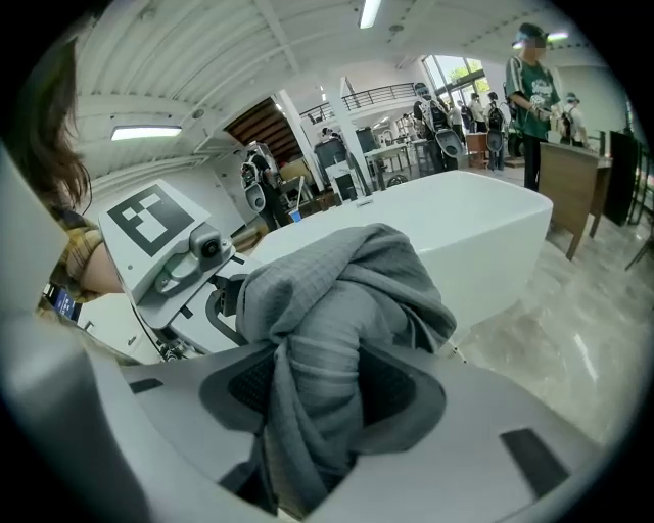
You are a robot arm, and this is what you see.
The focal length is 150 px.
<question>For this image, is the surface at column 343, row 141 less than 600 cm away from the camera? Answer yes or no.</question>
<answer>Yes.</answer>
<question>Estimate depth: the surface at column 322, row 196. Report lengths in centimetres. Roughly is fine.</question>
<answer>Around 298 cm.</answer>
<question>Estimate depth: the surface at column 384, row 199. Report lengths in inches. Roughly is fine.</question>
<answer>Around 31 in.</answer>
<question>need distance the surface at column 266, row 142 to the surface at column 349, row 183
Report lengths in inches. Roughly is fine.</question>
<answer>Around 112 in.</answer>
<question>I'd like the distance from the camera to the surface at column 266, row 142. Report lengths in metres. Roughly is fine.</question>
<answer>Around 3.31 m.</answer>
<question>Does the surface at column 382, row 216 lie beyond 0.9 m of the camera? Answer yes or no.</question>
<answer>No.</answer>
